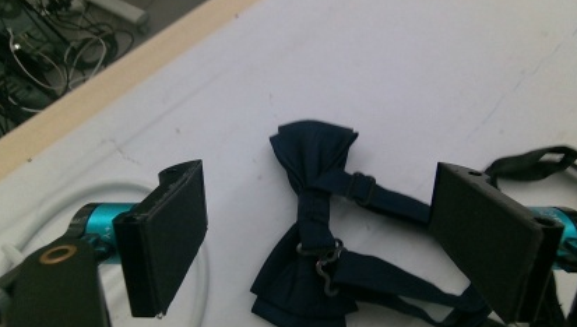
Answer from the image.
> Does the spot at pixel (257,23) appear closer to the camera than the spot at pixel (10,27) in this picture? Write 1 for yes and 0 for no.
1
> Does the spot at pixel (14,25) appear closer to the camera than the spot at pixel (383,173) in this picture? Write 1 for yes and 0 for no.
0
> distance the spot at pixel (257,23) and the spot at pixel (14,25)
1.35 m or so.
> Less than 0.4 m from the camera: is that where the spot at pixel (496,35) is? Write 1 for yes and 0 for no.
1
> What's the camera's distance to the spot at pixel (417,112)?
Roughly 0.19 m from the viewpoint.
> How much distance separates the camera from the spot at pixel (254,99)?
The camera is 0.22 m from the spot at pixel (254,99).
